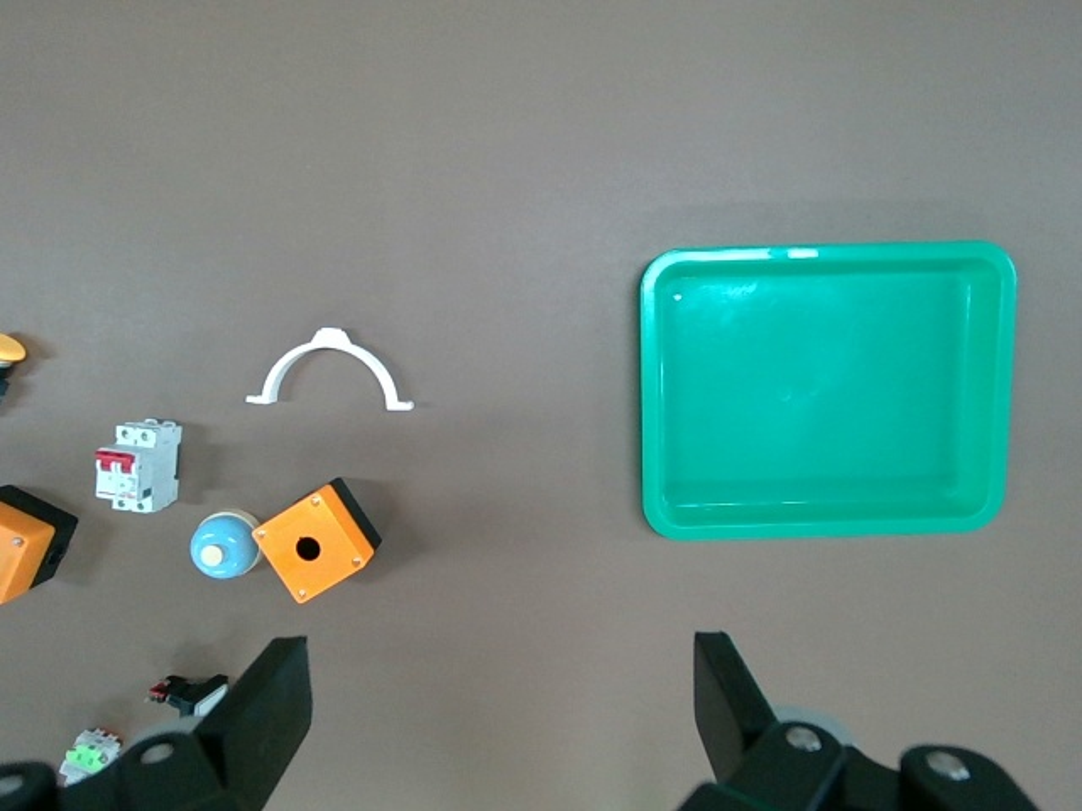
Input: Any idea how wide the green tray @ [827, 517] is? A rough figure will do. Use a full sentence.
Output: The real width of the green tray @ [827, 517] is roughly 331 millimetres.
